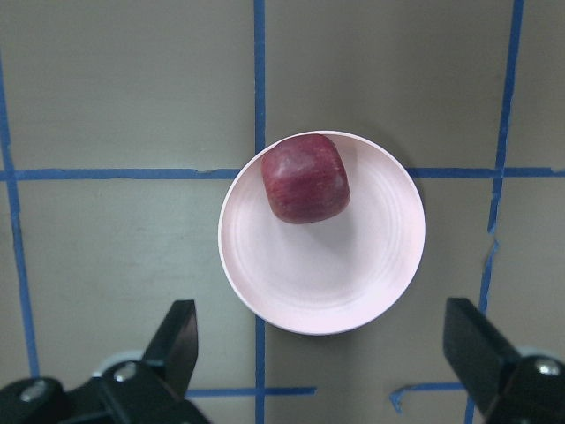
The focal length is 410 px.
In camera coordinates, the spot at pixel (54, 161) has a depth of 40 cm.
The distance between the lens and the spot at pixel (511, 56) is 39 cm.
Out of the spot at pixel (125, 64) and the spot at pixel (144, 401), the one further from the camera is the spot at pixel (125, 64).
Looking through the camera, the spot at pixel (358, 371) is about 46 cm away.
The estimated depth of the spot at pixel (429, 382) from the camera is 47 cm.
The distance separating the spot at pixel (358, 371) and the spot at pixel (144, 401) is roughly 41 cm.
